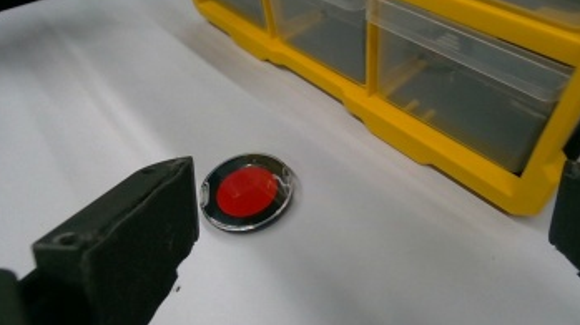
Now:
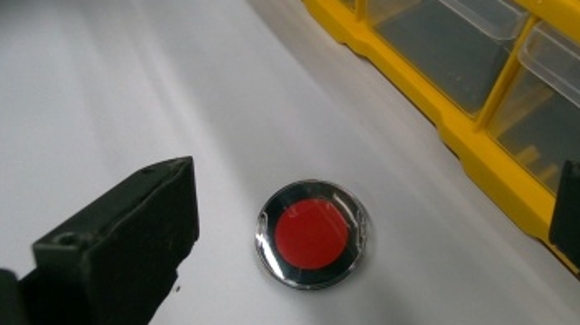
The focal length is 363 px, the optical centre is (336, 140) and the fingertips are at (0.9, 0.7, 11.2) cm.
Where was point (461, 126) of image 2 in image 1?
[358, 94]
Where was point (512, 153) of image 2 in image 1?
[401, 106]
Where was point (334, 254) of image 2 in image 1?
[267, 202]
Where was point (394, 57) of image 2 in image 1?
[303, 58]
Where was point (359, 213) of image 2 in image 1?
[285, 171]
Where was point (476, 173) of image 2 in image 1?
[376, 128]
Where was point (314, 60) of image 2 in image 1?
[242, 75]
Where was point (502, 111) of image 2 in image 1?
[382, 73]
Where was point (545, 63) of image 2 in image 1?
[388, 19]
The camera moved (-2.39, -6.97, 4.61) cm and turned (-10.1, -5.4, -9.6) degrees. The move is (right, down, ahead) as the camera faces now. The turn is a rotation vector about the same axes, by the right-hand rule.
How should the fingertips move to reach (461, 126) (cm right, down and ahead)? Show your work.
Match in image 1: (358, 94)
Lens distortion: small
Corrected for the turn = (358, 94) rotated by (10.1, 5.4, 9.6) degrees = (407, 34)
Parallax in y = 34 - 126 = -92 px
Pixels from centre = 34 - 140 = -106 px
Depth = (focal length × move down - pixels from centre × move ahead) / parallax = (363 × (-6.97) - (-106) × 4.61) / (-92) = (-2530.11 - (-488.66)) / (-92) = -2041.45 / (-92) = 22.2 cm
Right of the camera = (x - centre x) × depth / focal length = (461 - 336) × 22.2 / 363 = 7.6 cm
Down from the camera = (y - centre y) × depth / focal length = (126 - 140) × 22.2 / 363 = -0.9 cm
Offset = (right, down, depth) - fingertips = (7.6, -0.9, 22.2) - (0.9, 0.7, 11.2) = (6.7, -1.6, 11.0) cm
Is that point where the fingertips would close? no
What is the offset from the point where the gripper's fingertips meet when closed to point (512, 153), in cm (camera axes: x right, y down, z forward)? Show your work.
Match in image 1: (401, 106)
Lens distortion: small
Corrected for the turn = (401, 106) rotated by (10.1, 5.4, 9.6) degrees = (450, 53)
Parallax in y = 53 - 153 = -100 px
Pixels from centre = 53 - 140 = -87 px
Depth = (focal length × move down - pixels from centre × move ahead) / parallax = (363 × (-6.97) - (-87) × 4.61) / (-100) = (-2530.11 - (-401.07)) / (-100) = -2129.04 / (-100) = 21.3 cm
Right of the camera = (x - centre x) × depth / focal length = (512 - 336) × 21.3 / 363 = 10.3 cm
Down from the camera = (y - centre y) × depth / focal length = (153 - 140) × 21.3 / 363 = 0.8 cm
Offset = (right, down, depth) - fingertips = (10.3, 0.8, 21.3) - (0.9, 0.7, 11.2) = (9.4, 0.1, 10.1) cm
Is that point where the fingertips would close? no
